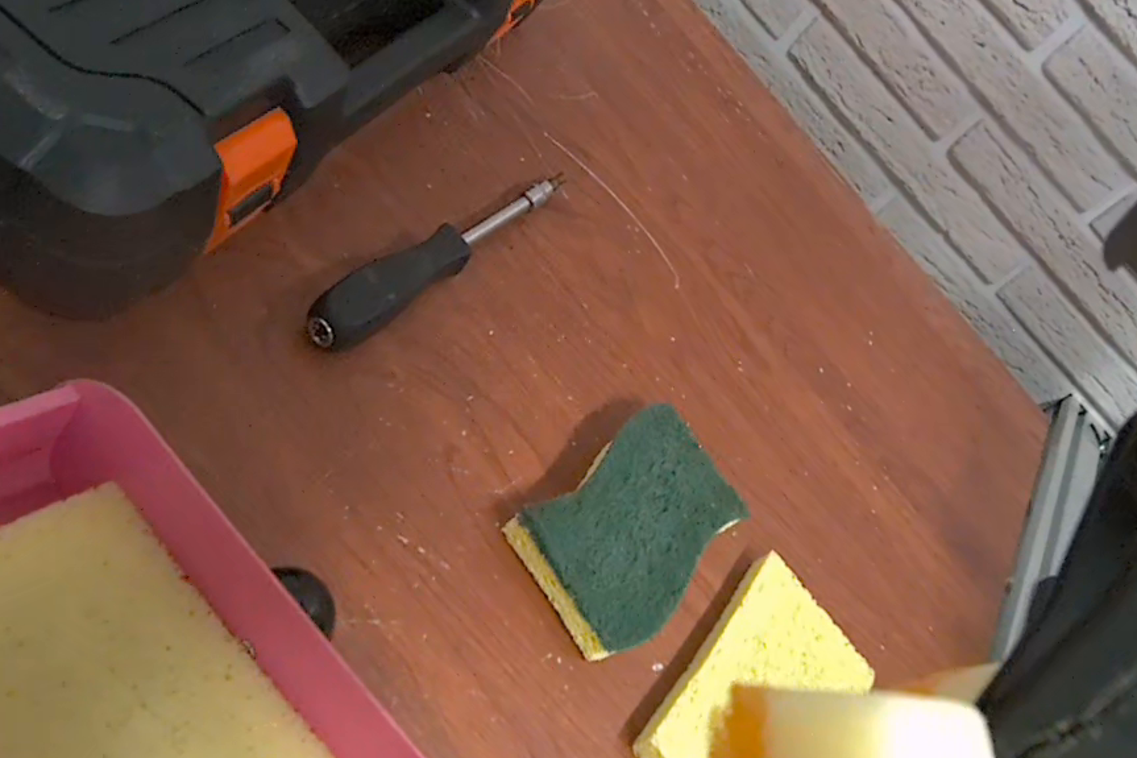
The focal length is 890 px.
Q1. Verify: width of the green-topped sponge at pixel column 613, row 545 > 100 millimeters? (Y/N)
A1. N

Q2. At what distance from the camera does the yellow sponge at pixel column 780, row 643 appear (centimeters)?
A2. ~41.0 centimeters

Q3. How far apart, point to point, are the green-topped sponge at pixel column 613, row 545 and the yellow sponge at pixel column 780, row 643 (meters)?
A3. ~0.096 meters

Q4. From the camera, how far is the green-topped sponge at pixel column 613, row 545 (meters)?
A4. ~0.376 meters

